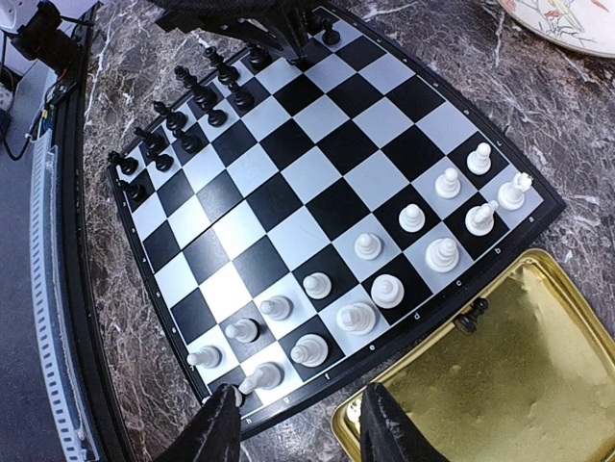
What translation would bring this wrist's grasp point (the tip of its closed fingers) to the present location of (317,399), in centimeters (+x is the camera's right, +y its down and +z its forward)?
(1.1, 5.0, 9.0)

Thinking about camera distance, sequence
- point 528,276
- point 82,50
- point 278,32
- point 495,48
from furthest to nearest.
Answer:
point 82,50 > point 495,48 > point 278,32 > point 528,276

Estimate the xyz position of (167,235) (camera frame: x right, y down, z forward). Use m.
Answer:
(-0.103, 0.003, 0.246)

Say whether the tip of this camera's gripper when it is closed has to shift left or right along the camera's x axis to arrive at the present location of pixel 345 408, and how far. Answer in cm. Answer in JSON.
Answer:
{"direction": "right", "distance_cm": 2.9}

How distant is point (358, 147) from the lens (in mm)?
215

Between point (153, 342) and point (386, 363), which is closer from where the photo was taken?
point (386, 363)

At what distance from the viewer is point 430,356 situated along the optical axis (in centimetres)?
18.2

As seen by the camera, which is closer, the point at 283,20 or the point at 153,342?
the point at 283,20

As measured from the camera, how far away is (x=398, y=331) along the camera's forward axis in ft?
0.588

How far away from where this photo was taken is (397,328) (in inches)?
7.07

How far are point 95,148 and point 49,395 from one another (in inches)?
11.66

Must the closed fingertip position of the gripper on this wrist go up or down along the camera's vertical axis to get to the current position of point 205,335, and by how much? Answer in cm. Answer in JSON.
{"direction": "down", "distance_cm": 2.0}

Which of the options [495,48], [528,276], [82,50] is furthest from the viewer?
[82,50]

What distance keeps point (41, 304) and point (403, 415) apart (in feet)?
1.331

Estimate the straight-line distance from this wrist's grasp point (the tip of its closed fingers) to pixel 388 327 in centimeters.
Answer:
10.2

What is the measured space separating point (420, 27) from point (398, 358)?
27.3cm

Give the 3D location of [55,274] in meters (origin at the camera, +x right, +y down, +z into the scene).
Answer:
(-0.277, 0.049, 0.303)

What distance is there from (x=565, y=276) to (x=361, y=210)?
0.139 metres

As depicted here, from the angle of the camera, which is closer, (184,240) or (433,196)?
(433,196)

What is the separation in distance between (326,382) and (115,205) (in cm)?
25.9

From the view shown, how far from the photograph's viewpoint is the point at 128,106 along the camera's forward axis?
0.336m

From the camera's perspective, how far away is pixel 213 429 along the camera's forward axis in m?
0.069

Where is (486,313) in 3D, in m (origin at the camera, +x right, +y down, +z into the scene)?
(0.117, 0.050, 0.178)

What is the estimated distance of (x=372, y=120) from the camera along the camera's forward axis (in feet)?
0.714

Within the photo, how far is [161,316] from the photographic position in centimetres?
23.0

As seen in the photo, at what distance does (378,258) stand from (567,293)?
0.131 metres

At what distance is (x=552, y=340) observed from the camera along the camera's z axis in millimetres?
159
